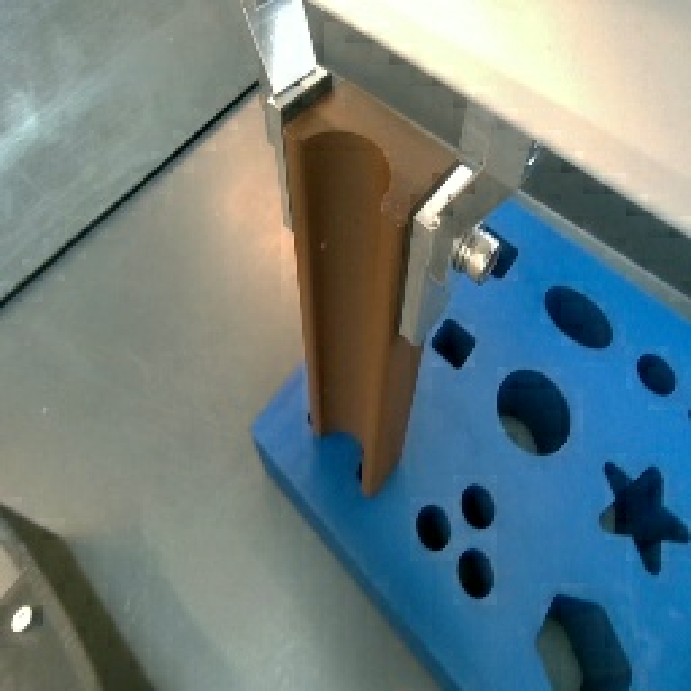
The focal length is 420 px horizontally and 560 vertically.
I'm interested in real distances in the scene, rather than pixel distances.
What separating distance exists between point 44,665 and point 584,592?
0.305 meters

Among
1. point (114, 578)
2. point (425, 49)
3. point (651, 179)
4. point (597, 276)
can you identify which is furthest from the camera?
point (597, 276)

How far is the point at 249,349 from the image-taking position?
33.5 cm

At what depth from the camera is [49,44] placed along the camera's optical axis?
37.8 centimetres

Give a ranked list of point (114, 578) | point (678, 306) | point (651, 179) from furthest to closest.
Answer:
1. point (678, 306)
2. point (114, 578)
3. point (651, 179)

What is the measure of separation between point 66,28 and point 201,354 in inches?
10.61

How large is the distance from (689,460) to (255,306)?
0.993 feet

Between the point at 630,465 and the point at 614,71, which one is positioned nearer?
the point at 614,71

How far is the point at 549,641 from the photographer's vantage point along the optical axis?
24.4 cm

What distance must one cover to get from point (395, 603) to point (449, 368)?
0.111 metres

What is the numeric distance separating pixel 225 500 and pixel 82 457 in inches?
4.36

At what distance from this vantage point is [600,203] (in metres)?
0.359

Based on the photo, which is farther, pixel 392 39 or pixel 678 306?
pixel 678 306

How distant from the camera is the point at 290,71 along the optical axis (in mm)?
127

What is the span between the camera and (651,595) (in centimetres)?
21.2

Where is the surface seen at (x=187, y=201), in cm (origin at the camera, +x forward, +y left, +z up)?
(40.5, 14.5, 10.5)

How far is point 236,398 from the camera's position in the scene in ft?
1.044

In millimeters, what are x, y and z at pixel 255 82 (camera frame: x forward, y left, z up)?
(473, 93, 223)

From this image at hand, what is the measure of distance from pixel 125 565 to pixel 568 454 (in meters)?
0.279

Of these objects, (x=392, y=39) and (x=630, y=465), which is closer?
(x=392, y=39)

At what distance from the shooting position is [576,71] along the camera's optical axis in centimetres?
7.0

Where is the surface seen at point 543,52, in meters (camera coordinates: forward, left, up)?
(0.073, -0.036, 0.038)

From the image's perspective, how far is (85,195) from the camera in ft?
1.280
